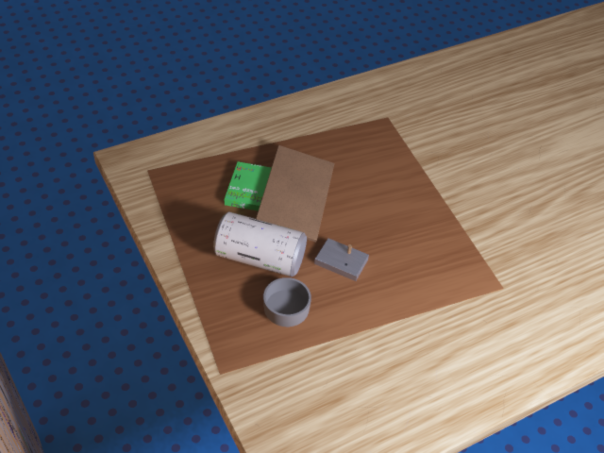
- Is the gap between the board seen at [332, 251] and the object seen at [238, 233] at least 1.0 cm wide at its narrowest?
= yes
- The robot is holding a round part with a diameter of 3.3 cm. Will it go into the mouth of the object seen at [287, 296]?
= yes
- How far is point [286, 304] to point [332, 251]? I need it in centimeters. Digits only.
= 11.3
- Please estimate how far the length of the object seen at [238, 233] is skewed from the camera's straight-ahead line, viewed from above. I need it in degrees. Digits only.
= 76
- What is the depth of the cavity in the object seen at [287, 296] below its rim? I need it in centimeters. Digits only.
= 2.4
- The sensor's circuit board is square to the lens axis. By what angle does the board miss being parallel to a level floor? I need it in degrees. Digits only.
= 41
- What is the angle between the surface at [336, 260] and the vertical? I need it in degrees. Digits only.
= 89
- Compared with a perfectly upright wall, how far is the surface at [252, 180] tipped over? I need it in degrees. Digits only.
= 90
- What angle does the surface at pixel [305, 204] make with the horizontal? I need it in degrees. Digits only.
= 12
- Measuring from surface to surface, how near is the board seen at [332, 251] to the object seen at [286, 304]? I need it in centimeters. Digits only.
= 5.7
